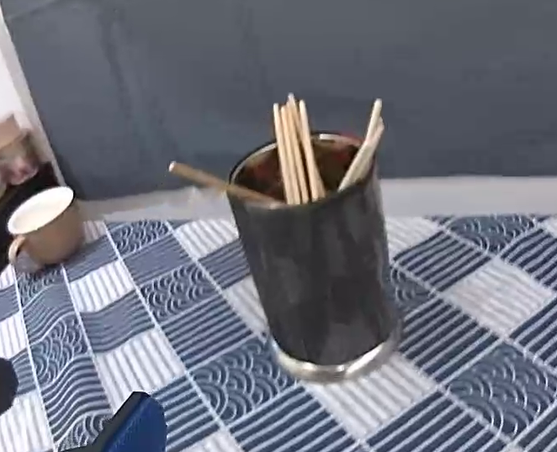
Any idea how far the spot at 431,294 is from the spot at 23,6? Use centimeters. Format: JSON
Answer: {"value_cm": 64}
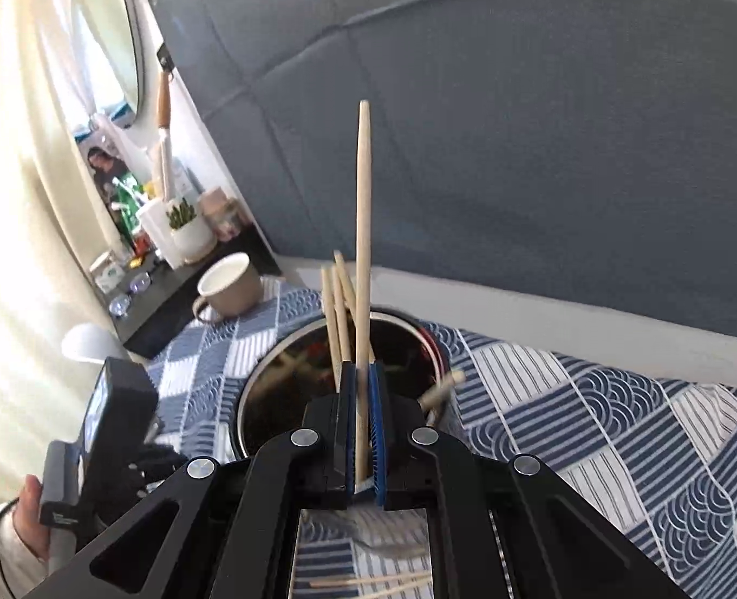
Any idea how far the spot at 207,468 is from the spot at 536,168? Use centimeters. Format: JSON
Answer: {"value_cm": 29}
